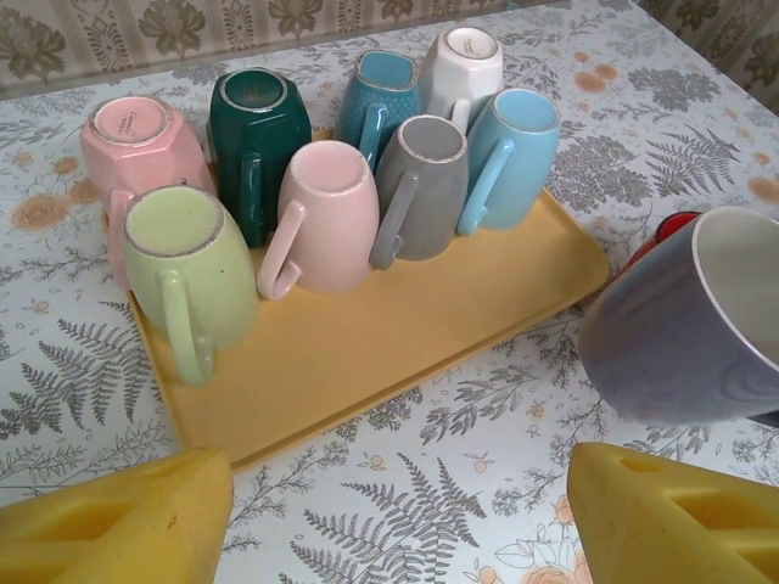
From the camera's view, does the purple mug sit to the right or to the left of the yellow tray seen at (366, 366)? Right.
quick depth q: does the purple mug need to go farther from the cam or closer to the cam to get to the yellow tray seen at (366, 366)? Farther.
